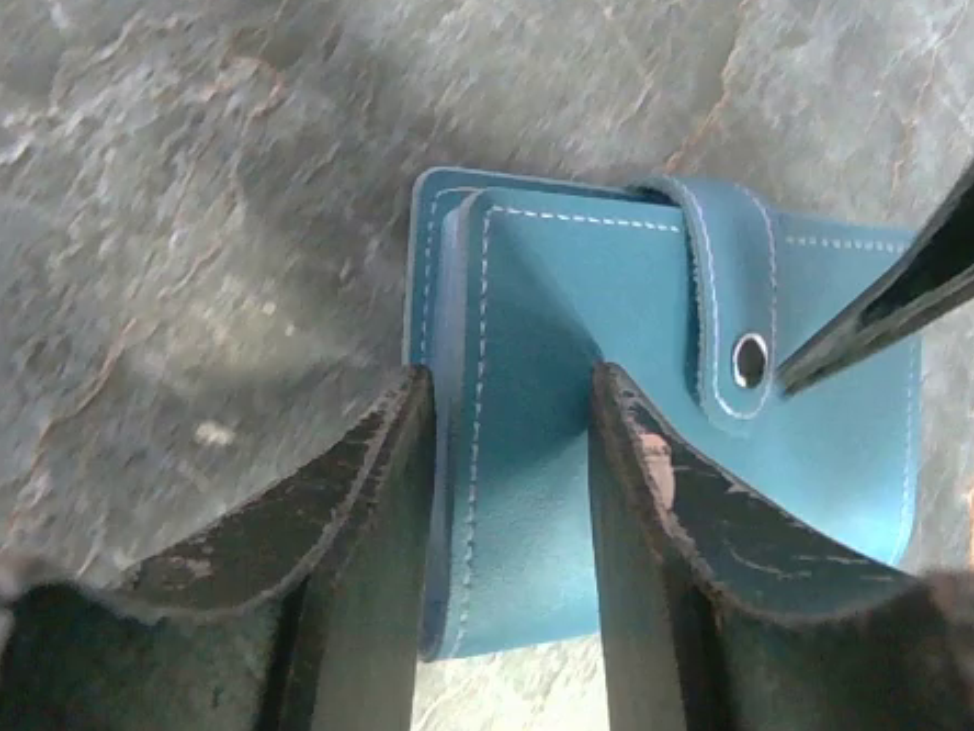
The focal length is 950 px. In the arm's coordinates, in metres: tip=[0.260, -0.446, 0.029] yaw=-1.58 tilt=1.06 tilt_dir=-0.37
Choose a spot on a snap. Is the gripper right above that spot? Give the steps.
Snap: at (749, 361)
Spot straight below the gripper: (507, 387)
Offset right in the image ≈ 0.040 m
Offset up in the image ≈ 0.003 m
Image right, in the arm's axes = (cos(yaw), sin(yaw)) = (cos(-1.58), sin(-1.58)) = (-0.009, -1.000)
Image up, in the arm's axes = (-sin(yaw), cos(yaw)) = (1.000, -0.009)
Move = offset right · image right + offset up · image up = 0.040 · (-0.009, -1.000) + 0.003 · (1.000, -0.009) = (0.003, -0.040) m
Target = tip + move = (0.260, -0.446) + (0.003, -0.040) = (0.263, -0.486) m
Length of the move = √(0.003² + (-0.040)²) = 0.040 m
Lined up (within 0.02 m)? 0.040 ≥ 0.02, so no
